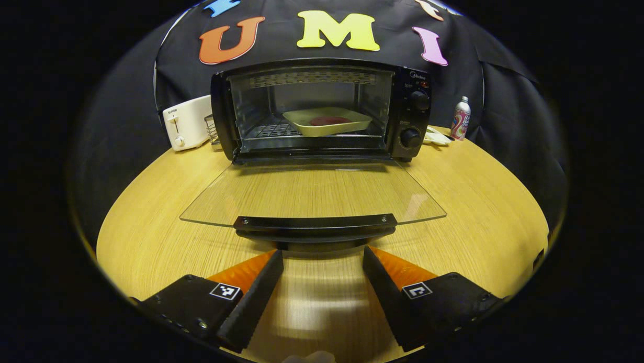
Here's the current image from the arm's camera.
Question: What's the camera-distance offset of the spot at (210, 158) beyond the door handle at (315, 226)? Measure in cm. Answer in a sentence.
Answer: Along the optical axis, the spot at (210, 158) is offset behind the door handle at (315, 226) by 18.4cm.

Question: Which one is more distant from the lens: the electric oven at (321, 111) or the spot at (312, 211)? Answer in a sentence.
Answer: Comparing how far the electric oven at (321, 111) and the spot at (312, 211) are from the camera, the farther is the electric oven at (321, 111).

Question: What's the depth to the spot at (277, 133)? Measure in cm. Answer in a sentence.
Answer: From the lens, the spot at (277, 133) is about 27.0cm away.

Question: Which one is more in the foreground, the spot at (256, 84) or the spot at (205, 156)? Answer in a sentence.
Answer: In the comparison between the spot at (256, 84) and the spot at (205, 156), the closer to the camera is the spot at (256, 84).

